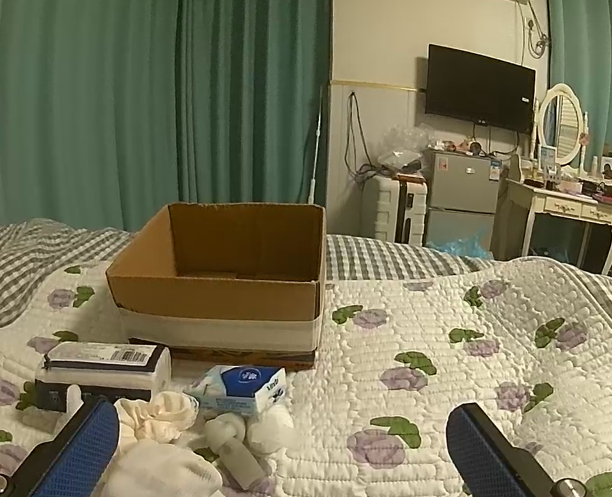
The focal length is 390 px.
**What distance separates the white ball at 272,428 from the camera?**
0.272 m

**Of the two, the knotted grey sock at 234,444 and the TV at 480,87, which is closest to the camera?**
the knotted grey sock

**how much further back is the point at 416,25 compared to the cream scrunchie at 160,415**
1.779 m

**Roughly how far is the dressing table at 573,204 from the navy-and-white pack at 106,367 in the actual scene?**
2.344 m

